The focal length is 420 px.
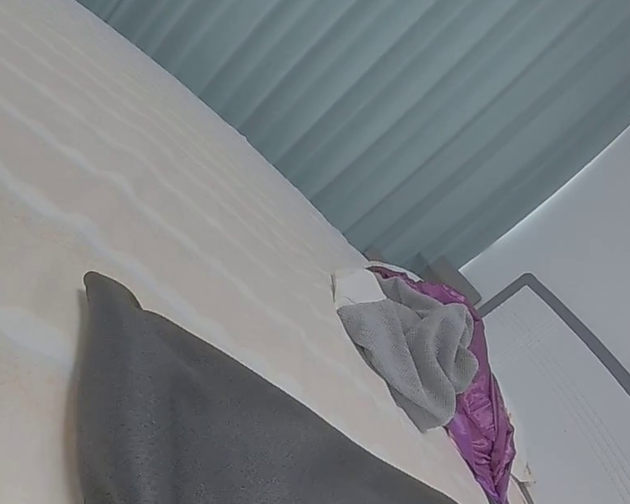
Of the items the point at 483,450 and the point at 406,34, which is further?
the point at 406,34

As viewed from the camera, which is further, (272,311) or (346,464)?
(272,311)

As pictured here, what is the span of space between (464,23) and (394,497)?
5.668 ft

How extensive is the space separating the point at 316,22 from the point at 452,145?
2.250 feet

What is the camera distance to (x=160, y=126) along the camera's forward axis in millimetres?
458

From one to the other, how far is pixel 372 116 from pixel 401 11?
38.8 cm

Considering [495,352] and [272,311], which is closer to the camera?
[272,311]

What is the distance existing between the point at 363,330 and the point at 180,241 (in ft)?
0.87

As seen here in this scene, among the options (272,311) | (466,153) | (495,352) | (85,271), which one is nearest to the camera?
(85,271)

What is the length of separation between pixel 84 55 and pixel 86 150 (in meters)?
0.32

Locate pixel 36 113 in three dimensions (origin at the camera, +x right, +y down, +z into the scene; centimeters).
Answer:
(-16.2, -9.6, 22.3)

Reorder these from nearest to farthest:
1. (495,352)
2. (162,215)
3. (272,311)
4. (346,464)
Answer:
1. (346,464)
2. (162,215)
3. (272,311)
4. (495,352)

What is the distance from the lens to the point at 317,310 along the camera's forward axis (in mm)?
419

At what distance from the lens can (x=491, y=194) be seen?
187.8 cm

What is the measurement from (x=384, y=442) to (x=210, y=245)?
20.2 cm

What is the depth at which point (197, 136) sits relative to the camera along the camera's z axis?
61.6 cm

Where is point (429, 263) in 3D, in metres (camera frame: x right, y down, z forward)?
(0.498, 0.040, 1.923)

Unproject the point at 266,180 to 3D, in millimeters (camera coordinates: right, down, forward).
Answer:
(-92, -145, 873)

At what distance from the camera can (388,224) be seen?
185.9 cm

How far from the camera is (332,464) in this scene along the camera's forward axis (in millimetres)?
182

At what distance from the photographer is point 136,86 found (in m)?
0.55

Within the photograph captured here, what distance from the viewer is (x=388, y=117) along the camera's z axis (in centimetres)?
166.1

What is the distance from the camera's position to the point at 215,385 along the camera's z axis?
5.99 inches
